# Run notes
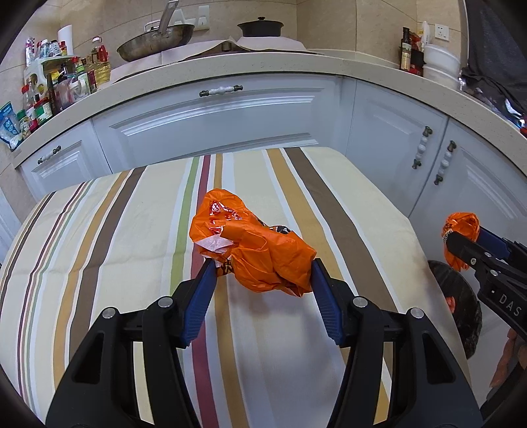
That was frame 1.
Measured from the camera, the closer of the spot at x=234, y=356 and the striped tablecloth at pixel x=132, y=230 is the spot at x=234, y=356.
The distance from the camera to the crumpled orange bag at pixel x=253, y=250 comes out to 3.9 inches.
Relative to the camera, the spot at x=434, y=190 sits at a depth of 14.8 inches.
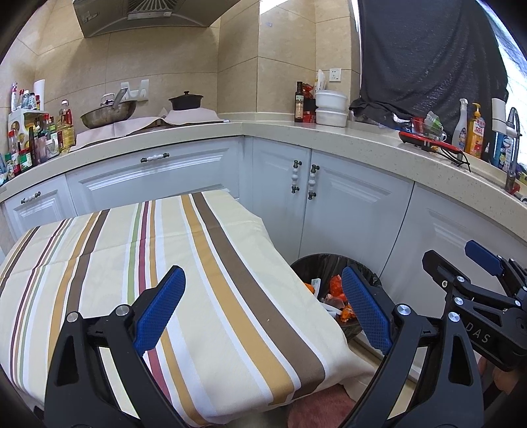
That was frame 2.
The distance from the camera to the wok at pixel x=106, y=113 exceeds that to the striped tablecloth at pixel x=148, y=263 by 12.3 inches.
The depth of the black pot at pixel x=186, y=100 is 34.7 inches.
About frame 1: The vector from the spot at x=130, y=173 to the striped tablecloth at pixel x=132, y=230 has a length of 6.6 inches.
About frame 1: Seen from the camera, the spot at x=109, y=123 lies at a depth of 15.9 inches.
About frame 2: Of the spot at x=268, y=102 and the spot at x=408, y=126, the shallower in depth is the spot at x=408, y=126.
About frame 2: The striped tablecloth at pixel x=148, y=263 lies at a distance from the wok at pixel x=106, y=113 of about 30.8 inches.
